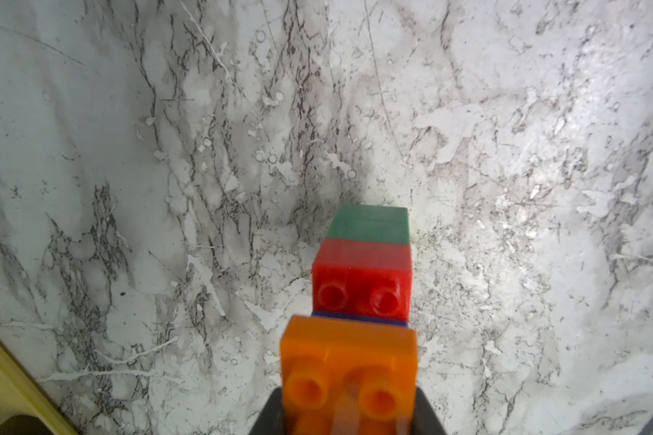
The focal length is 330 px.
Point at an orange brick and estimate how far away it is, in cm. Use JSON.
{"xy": [348, 364], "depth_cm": 7.4}
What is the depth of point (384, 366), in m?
0.073
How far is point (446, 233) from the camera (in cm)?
17.8
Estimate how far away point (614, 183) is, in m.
0.160
